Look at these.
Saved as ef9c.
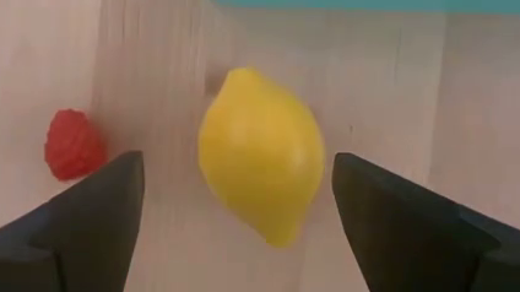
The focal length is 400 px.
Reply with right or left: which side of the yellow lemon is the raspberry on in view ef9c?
left
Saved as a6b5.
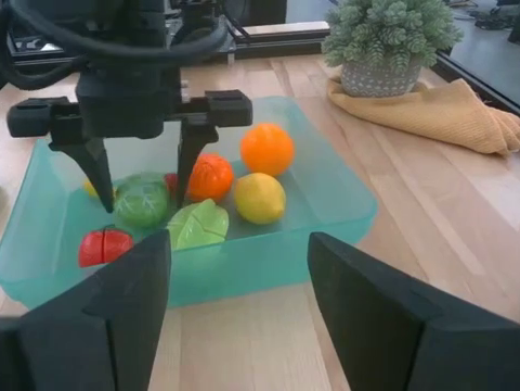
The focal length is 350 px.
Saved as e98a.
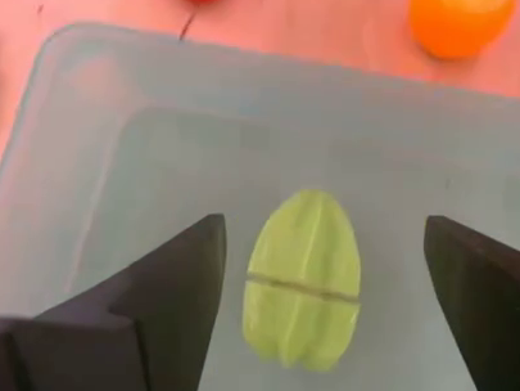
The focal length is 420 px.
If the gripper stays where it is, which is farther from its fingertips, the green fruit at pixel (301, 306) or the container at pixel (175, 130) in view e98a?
container
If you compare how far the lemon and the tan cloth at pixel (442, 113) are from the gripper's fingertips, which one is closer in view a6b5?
lemon
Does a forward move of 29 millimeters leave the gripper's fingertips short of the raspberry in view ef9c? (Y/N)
Y.
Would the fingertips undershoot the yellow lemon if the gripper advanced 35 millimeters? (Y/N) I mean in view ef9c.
N.
